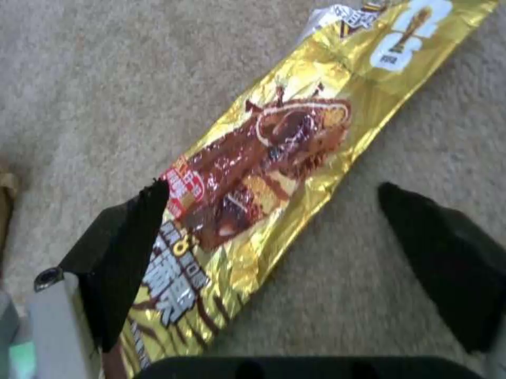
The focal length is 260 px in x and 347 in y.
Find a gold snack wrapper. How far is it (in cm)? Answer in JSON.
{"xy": [250, 185], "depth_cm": 12.7}
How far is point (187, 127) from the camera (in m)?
0.159
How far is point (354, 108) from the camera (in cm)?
12.1
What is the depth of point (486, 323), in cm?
7.2
